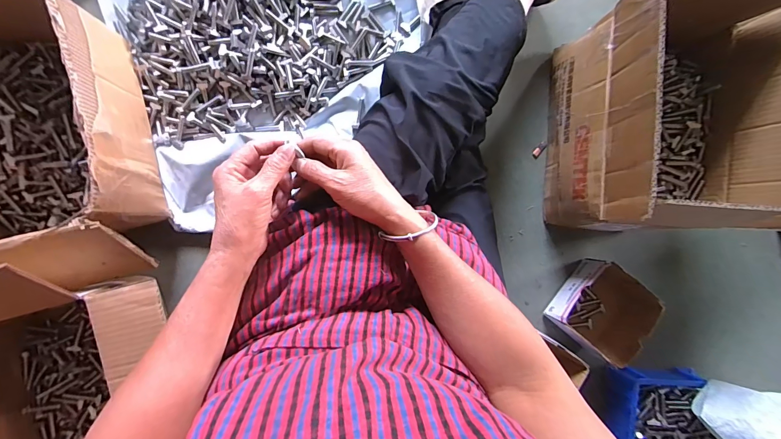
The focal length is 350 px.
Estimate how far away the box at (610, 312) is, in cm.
67.2
